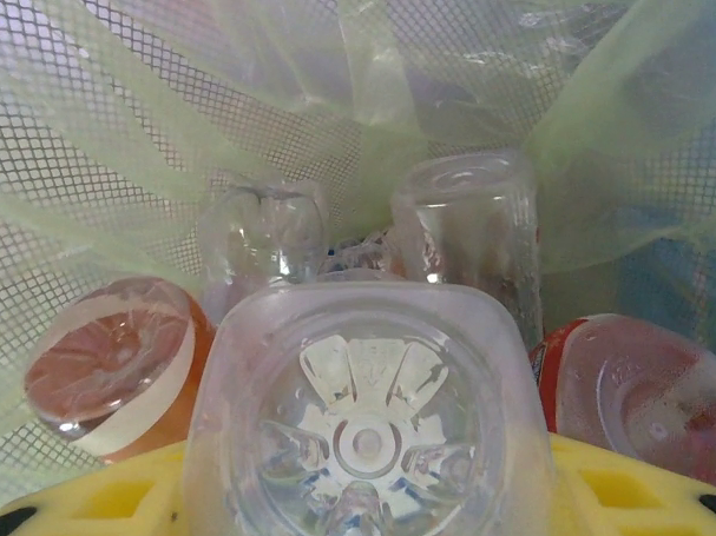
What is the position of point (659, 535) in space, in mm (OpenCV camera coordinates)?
(35, 31, 53)

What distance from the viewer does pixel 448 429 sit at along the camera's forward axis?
69mm

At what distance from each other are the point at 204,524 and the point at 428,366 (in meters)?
0.04

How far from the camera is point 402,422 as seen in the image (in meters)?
0.07

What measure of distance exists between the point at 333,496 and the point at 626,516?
3.8 centimetres

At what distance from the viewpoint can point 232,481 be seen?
7.0 cm

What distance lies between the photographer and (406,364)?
73mm

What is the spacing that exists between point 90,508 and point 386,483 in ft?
0.13

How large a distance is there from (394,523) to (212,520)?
0.97 inches

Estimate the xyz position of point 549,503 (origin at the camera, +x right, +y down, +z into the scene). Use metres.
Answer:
(0.026, 0.032, 0.061)

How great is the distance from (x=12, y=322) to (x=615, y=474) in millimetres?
180

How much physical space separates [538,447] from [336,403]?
3.0 cm

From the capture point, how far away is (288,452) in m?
0.07

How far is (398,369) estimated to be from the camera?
0.07 metres

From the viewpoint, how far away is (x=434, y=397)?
2.79 inches

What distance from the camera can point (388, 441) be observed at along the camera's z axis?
0.223ft

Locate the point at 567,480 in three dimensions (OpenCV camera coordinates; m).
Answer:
(0.029, 0.030, 0.063)

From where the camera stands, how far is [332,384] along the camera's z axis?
73mm
